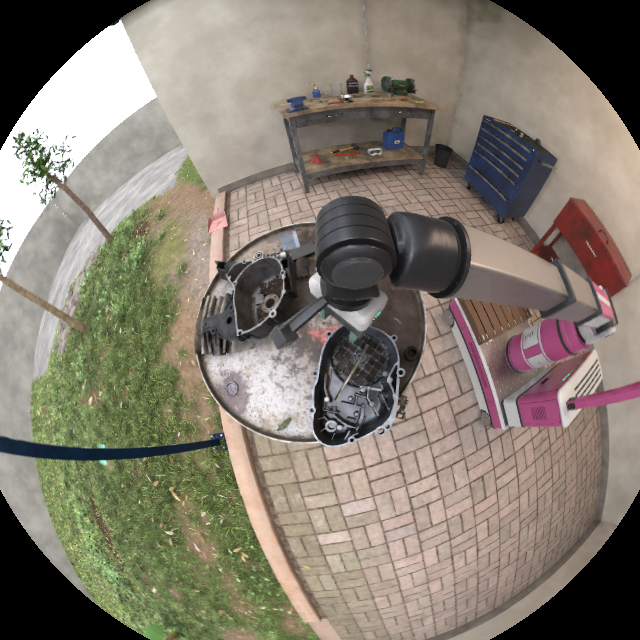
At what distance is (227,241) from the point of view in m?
1.853

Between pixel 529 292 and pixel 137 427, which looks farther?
pixel 137 427

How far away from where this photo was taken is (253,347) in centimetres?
49.5

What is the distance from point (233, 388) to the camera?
1.518 ft

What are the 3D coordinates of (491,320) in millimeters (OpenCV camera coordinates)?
(1015, 3, 1015)

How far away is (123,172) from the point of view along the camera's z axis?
3735 mm

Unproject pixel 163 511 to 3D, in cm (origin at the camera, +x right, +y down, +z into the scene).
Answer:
(-129.6, 158.6, 95.9)

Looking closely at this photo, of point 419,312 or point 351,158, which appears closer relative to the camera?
point 419,312

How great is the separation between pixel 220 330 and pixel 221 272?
0.524 feet

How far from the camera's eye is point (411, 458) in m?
1.039

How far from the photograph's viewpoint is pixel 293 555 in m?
0.838

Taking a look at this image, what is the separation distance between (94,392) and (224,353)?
2.650m

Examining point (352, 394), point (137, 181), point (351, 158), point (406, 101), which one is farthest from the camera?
point (137, 181)

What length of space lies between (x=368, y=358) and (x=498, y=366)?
104.4 cm

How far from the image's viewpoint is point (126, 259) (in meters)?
1.987

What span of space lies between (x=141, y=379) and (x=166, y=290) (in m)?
0.869

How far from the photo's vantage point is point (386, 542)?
82.2 cm

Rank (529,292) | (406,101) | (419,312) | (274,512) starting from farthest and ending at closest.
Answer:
(406,101)
(274,512)
(419,312)
(529,292)

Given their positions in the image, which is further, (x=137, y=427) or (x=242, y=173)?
(x=242, y=173)

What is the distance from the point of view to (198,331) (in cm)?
52.1

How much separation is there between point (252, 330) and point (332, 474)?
1.118 meters

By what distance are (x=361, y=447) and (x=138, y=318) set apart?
2.263 m

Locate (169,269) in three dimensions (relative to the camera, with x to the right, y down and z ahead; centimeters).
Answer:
(-156.3, -52.4, 185.3)
